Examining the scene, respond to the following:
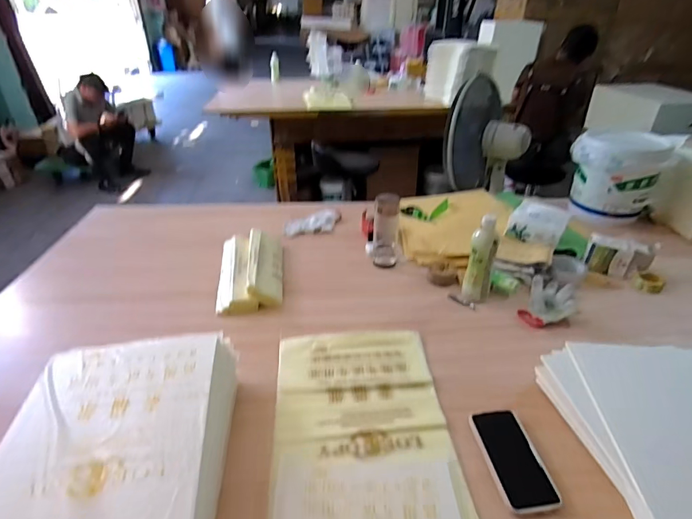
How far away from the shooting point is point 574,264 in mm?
1073

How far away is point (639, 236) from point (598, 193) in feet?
0.62

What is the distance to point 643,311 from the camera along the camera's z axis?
1.00m

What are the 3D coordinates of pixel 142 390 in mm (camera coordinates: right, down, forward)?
(-312, 200, 633)

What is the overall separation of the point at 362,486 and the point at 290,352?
0.990ft

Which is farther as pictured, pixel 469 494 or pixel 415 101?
pixel 415 101

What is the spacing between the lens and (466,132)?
4.672 ft

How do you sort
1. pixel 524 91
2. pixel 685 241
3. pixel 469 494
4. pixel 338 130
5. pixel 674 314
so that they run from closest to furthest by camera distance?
pixel 469 494, pixel 674 314, pixel 685 241, pixel 524 91, pixel 338 130

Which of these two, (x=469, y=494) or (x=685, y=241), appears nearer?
(x=469, y=494)

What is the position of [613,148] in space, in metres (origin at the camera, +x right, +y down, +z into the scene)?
(0.767, -0.319, 1.185)

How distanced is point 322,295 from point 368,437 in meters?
0.41

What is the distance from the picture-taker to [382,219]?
1.06 m

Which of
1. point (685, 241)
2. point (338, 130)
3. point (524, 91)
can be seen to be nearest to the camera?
point (685, 241)

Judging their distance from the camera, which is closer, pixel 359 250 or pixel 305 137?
pixel 359 250

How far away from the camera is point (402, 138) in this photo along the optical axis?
266.4 centimetres

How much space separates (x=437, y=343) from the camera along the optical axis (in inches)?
33.61

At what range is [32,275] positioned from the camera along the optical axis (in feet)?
3.56

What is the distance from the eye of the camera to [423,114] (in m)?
2.56

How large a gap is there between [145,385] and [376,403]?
1.263 ft

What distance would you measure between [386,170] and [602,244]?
6.282 feet

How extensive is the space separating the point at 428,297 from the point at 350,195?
4.144 feet

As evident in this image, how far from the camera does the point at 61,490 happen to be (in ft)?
1.65

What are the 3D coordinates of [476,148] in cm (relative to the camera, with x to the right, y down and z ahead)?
(45.5, -38.9, 144.3)
